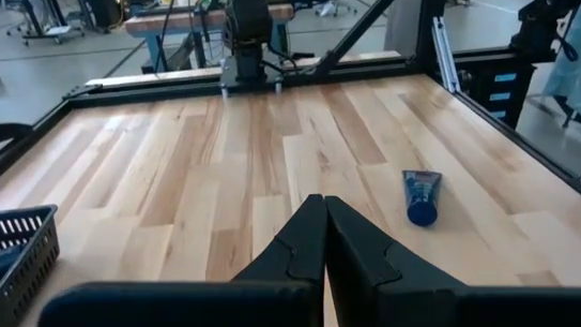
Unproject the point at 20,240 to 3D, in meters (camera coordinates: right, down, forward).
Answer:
(-0.265, 0.076, 0.341)

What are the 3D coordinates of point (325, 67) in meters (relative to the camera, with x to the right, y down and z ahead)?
(0.071, -0.194, 0.695)

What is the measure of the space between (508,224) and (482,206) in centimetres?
3.2

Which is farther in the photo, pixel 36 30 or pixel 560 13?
pixel 36 30

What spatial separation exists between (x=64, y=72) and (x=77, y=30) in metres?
1.564

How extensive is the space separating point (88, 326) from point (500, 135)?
55.7 centimetres

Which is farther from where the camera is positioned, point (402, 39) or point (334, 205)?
point (402, 39)

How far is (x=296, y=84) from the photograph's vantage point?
70.7cm

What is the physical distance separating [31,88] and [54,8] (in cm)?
190.3

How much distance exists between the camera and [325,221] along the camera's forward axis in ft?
0.284

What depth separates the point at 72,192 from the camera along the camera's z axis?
44.9 centimetres

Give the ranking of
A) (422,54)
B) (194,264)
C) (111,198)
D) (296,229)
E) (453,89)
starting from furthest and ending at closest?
(422,54) > (453,89) > (111,198) > (194,264) > (296,229)

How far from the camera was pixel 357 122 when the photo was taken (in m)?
0.557

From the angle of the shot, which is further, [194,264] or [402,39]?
[402,39]

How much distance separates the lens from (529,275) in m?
0.295

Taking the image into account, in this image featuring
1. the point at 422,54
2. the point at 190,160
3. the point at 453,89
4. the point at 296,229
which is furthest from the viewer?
the point at 422,54

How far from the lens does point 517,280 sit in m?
0.292

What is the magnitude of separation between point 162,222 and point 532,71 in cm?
78.2

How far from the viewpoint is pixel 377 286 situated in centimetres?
5.9

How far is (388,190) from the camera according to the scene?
1.332 feet

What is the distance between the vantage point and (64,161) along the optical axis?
0.522 m

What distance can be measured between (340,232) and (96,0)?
5551 millimetres

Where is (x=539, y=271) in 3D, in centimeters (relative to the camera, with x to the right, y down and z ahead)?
(21.6, 9.4, 29.7)
